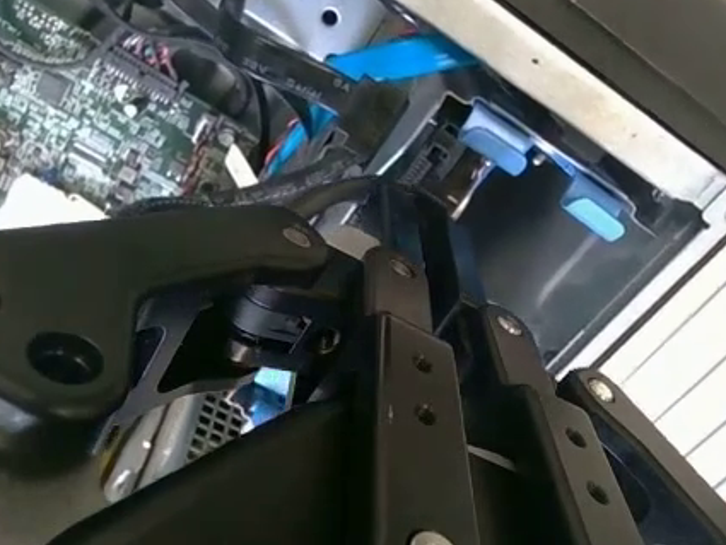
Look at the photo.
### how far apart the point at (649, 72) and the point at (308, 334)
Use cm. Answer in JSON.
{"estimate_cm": 8.8}

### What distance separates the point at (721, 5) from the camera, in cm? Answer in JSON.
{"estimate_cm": 13.0}

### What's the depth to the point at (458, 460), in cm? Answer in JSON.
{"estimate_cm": 8.1}

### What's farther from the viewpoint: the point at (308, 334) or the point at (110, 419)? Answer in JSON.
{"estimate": "point at (308, 334)"}

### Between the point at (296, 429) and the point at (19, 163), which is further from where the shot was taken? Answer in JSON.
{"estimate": "point at (19, 163)"}

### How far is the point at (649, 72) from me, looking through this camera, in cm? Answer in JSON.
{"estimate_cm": 13.5}

